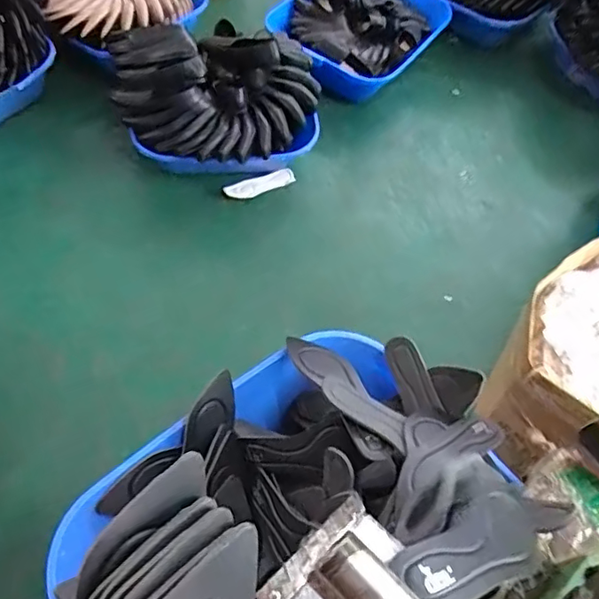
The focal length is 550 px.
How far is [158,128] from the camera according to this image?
1.605 meters

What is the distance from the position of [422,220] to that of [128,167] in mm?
911

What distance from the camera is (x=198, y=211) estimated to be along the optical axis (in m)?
1.678

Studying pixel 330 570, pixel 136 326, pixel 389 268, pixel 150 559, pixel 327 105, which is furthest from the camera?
pixel 327 105

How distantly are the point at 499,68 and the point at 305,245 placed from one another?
1.071 m

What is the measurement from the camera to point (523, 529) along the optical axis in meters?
0.530

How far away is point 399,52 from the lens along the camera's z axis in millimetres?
1901

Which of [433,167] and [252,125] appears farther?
[433,167]

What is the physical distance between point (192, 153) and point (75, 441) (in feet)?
2.845

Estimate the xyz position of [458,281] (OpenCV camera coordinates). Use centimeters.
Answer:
(45.8, -5.1, 165.2)

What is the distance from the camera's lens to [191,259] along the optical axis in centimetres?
158.8

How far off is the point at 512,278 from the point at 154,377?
106.1 centimetres

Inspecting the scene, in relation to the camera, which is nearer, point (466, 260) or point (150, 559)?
point (150, 559)

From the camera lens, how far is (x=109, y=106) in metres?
1.804

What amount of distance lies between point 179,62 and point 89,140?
450 millimetres

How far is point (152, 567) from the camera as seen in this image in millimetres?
309

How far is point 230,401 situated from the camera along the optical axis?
31.47 inches

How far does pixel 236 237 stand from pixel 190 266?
0.179m

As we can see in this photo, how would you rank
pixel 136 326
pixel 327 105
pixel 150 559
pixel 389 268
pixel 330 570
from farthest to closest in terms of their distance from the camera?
pixel 327 105 → pixel 389 268 → pixel 136 326 → pixel 330 570 → pixel 150 559

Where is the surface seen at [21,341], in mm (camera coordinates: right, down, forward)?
(-791, 120, 1503)

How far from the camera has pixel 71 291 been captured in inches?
61.24

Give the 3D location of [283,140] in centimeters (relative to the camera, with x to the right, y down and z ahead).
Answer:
(-5.0, -46.3, 163.1)

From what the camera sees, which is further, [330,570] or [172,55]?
[172,55]
